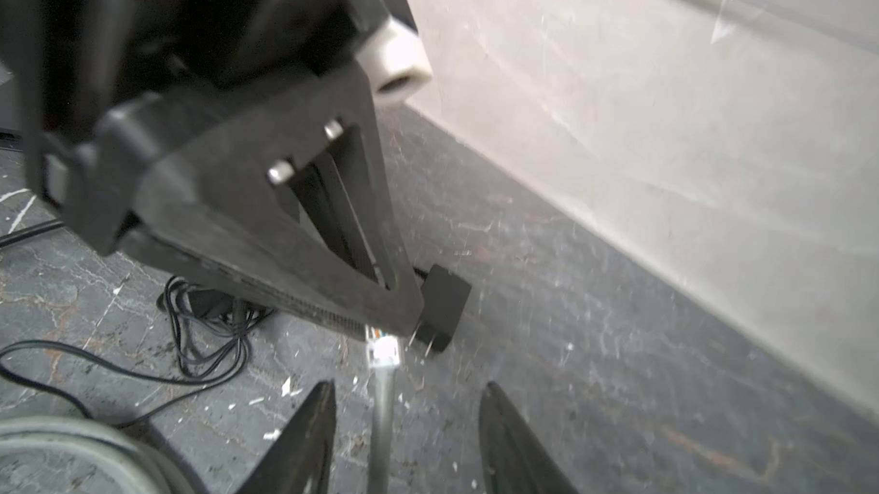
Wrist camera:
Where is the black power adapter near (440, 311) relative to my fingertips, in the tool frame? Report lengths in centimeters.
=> 2.5 cm right / 7.9 cm down / 11.7 cm forward.
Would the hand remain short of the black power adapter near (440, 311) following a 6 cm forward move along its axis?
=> Yes.
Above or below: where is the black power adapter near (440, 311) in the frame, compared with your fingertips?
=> Above.
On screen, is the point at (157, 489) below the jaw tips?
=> Yes.
